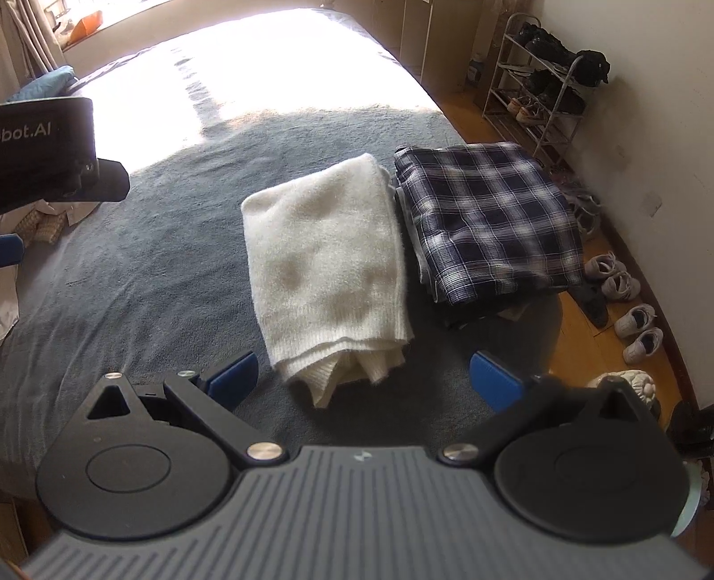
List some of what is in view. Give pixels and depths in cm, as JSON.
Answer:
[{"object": "grey bed", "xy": [147, 268], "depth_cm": 46.5}, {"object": "folded plaid shirt", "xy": [489, 219], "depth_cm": 41.5}]

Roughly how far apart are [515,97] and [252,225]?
55.87 inches

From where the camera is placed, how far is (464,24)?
4.164 feet

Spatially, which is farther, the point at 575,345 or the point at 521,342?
the point at 575,345

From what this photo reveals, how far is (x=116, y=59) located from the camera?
1.37m

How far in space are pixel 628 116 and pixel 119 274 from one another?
64.19 inches

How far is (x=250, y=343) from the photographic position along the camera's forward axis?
40.9 cm

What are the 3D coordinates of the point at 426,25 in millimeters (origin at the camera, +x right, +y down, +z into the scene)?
(317, -1236, 1287)

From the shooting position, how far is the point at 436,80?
1.54 meters

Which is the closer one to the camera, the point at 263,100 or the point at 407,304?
the point at 407,304

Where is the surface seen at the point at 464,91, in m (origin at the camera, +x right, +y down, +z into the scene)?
(0.585, -1.055, 1.643)

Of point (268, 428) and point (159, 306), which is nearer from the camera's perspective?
point (268, 428)

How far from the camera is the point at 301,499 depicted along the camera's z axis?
4.5cm

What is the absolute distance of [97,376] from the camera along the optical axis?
0.38 m

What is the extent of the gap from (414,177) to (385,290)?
161mm

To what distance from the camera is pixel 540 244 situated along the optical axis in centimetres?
39.2

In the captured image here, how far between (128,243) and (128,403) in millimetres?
569

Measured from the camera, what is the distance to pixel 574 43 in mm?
950
